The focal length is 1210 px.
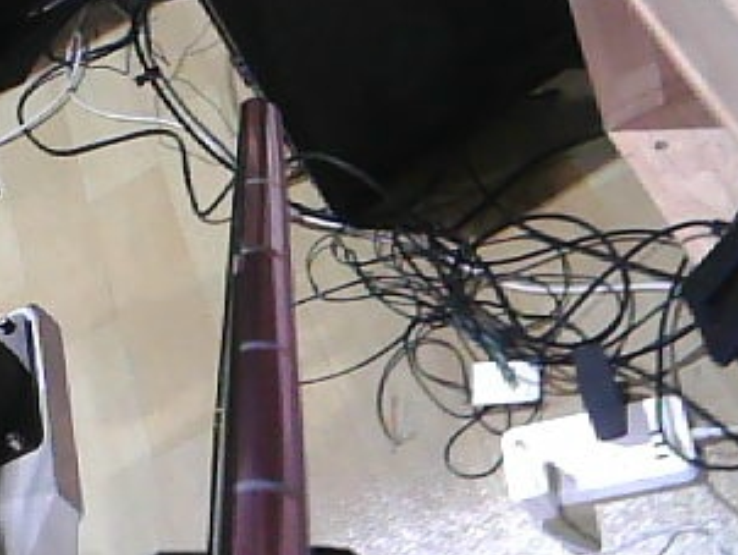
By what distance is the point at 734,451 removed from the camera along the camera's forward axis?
127.2 cm

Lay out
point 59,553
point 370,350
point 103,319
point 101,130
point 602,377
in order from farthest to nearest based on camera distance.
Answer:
point 101,130 → point 103,319 → point 370,350 → point 602,377 → point 59,553

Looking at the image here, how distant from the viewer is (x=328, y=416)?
1480 mm

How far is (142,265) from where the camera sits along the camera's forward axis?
5.948 ft

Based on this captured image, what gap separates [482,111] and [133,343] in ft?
1.928

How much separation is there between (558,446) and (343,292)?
0.399 m

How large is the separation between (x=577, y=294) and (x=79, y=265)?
80.5cm

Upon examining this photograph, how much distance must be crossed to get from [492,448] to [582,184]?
1.203 feet

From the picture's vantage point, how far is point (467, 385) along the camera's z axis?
1.455 metres

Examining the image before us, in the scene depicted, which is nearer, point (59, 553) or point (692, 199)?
point (59, 553)

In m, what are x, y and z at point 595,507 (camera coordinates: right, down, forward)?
(0.239, 0.245, 1.307)

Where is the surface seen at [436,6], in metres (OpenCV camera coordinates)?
(0.078, -0.320, 1.469)

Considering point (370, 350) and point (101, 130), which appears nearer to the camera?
point (370, 350)

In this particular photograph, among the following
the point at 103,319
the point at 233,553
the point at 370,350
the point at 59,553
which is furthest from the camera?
the point at 103,319

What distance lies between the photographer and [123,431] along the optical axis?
162.7 centimetres

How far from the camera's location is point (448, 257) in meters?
1.567

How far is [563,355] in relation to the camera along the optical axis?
1418 mm

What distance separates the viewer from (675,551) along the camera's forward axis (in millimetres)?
1251

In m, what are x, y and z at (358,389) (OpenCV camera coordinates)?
(-0.012, 0.139, 1.501)

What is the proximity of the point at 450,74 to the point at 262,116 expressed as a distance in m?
1.360

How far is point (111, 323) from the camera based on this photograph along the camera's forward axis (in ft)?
5.788

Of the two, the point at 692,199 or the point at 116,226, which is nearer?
the point at 692,199

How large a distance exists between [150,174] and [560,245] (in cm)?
73.1
